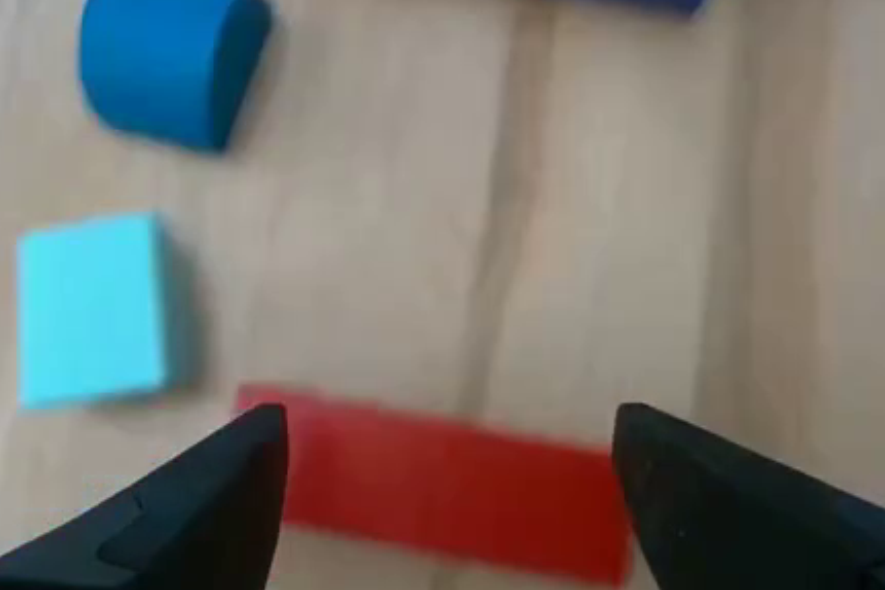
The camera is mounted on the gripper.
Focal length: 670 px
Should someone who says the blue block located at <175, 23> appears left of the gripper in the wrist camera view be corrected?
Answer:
No.
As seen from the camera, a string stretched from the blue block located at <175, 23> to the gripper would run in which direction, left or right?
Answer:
Right.
